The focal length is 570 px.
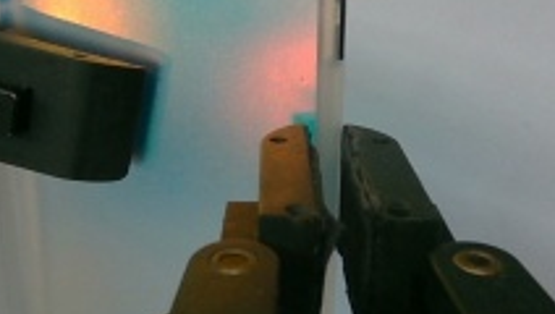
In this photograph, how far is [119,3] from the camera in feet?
0.307

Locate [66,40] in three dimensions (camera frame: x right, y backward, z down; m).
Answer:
(-0.050, -0.135, -0.028)

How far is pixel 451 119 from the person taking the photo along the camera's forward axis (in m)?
0.219

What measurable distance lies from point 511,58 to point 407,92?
0.043 m

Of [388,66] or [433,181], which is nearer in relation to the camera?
[433,181]

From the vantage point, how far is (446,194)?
20.5cm

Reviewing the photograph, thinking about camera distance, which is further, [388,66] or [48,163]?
[388,66]

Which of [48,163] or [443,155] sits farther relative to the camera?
[443,155]

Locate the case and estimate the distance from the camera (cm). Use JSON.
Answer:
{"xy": [155, 22], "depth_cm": 9.2}

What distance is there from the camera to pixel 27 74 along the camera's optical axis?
103 mm

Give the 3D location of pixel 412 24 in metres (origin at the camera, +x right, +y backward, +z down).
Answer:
(0.058, -0.245, -0.057)

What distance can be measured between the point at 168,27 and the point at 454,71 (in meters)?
0.164

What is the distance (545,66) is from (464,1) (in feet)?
0.155

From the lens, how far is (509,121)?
0.212 m

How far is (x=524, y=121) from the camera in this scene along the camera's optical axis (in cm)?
21.0

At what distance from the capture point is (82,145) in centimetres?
10.5

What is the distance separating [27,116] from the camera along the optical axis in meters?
0.104

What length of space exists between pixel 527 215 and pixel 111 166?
0.147 metres
